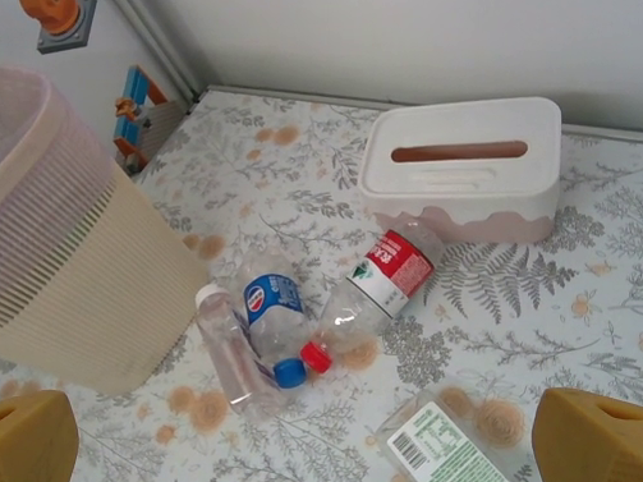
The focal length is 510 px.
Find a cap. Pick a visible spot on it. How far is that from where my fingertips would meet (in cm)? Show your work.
Where the fingertips would meet: pixel (304, 415), depth ~ 9.4 cm
Cap: pixel (316, 357), depth ~ 48.8 cm
Forward = object depth - fingertip depth = 48.8 - 9.4 = 39.4 cm
Right of the fingertips ~ 1.4 cm
Down from the fingertips ~ 8.8 cm
Distance = sqrt(forward**2 + right**2 + down**2) = sqrt(39.4**2 + 1.4**2 + 8.8**2) = 40.4 cm
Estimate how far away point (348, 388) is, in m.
0.50
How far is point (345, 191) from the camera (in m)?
0.64
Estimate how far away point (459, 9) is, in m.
0.56
